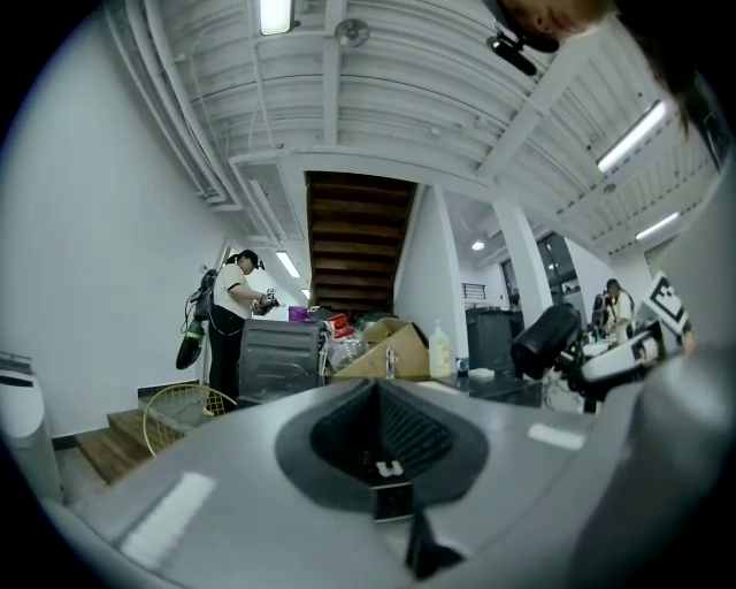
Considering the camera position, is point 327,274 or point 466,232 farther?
point 466,232

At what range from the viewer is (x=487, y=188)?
5.086ft

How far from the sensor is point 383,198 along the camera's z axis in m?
1.891

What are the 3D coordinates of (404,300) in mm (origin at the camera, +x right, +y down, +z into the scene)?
(461, 99, 2520)

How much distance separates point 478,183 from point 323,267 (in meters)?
2.175

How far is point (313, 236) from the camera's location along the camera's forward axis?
212.2 centimetres

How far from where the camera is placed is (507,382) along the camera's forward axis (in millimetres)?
543

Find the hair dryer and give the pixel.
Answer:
[545,339]

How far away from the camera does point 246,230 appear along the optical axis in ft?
7.744

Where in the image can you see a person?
(236,310)

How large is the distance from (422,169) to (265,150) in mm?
1543

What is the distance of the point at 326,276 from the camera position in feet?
8.384

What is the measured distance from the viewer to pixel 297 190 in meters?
1.691

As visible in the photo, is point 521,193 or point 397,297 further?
point 397,297

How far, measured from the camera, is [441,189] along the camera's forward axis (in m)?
1.641

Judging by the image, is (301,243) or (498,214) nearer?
(498,214)

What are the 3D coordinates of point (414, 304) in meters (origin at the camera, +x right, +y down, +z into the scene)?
(0.514, 0.126, 2.103)

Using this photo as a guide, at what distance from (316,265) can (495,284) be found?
6.115 metres

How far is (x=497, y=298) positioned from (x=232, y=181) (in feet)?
24.255
